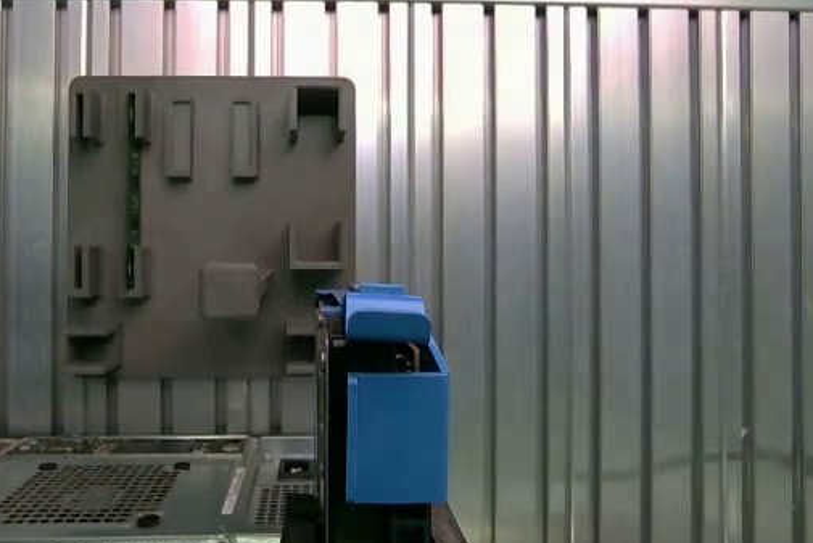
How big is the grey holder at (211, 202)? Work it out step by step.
Real size ~ 21.6 cm
Edge pixels: (208, 78), (208, 377)
Apparent size = 377 - 78 = 299 px
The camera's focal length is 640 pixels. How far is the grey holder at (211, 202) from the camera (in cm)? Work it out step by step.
Distance from the camera = focal length * real size / apparent size = 640 * 21.6 / 299 = 46.2 cm
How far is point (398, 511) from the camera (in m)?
0.121
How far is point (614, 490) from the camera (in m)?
0.476
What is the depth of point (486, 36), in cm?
48.2
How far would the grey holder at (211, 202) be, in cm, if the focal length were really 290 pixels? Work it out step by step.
Distance from the camera = focal length * real size / apparent size = 290 * 21.6 / 299 = 20.9 cm
